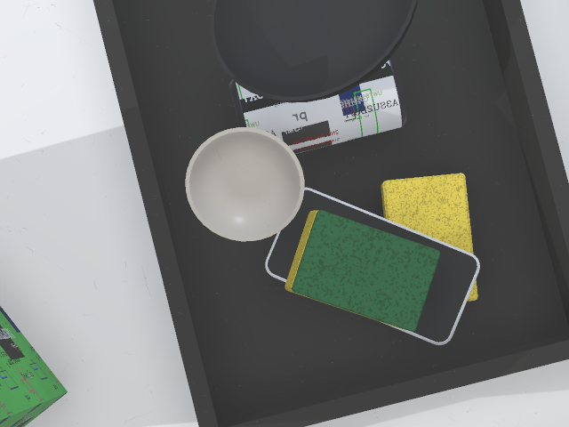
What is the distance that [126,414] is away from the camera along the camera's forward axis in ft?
3.719

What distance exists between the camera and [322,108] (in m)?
1.080

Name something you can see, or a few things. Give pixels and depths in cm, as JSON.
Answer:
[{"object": "bowl", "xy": [244, 184], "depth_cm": 109.2}]

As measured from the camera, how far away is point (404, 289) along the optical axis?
105.9 centimetres

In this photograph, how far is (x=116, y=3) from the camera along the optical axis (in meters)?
1.127

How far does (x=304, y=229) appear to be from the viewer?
1.078 m

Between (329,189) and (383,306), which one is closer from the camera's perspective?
(383,306)

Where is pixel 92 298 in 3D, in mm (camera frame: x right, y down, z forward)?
(-147, 65, 1139)

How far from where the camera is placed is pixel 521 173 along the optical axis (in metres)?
1.142

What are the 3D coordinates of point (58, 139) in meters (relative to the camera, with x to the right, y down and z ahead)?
(-0.174, -0.057, 1.146)

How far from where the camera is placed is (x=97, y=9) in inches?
42.38

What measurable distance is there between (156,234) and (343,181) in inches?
6.33

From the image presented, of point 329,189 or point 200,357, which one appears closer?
point 200,357

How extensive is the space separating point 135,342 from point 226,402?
0.083m

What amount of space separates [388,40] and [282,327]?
0.236m

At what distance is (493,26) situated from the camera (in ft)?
3.709

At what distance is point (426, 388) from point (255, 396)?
5.62 inches
